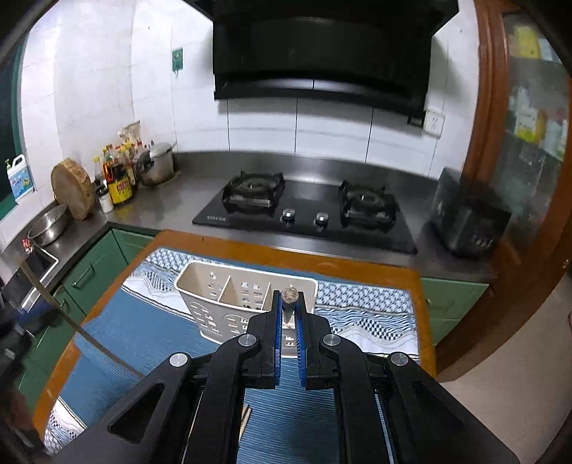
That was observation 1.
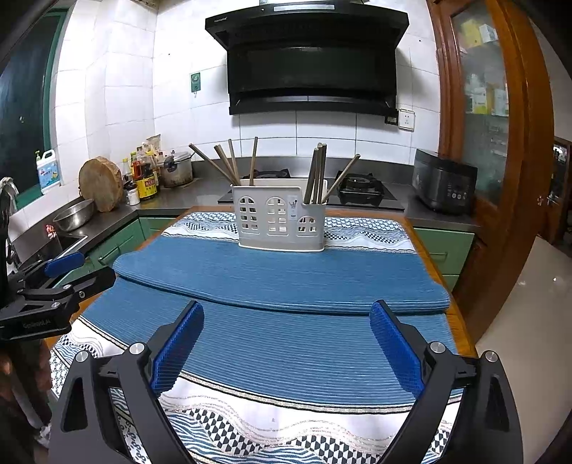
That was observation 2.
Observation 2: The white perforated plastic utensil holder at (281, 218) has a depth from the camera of 443 millimetres.
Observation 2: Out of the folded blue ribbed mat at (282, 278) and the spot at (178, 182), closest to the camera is the folded blue ribbed mat at (282, 278).
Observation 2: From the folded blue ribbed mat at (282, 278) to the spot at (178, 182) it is 1052 millimetres.
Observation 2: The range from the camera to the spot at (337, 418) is 171 millimetres.
